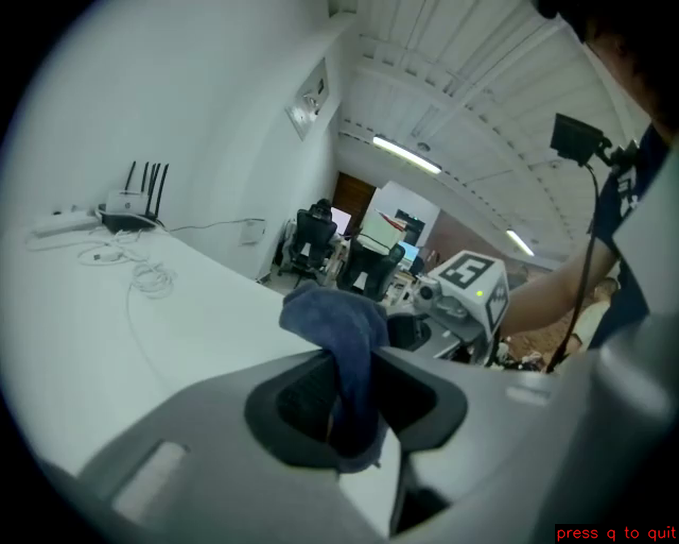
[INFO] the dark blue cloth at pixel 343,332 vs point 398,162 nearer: The dark blue cloth at pixel 343,332.
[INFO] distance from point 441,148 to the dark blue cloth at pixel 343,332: 3.2 m.
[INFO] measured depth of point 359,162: 3.3 m.
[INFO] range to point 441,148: 2.0 m.
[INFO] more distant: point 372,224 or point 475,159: Point 475,159.
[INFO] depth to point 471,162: 1.9 m.
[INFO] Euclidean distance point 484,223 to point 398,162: 2.7 m.
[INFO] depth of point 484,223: 3.2 m.
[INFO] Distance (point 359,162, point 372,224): 3.0 m.
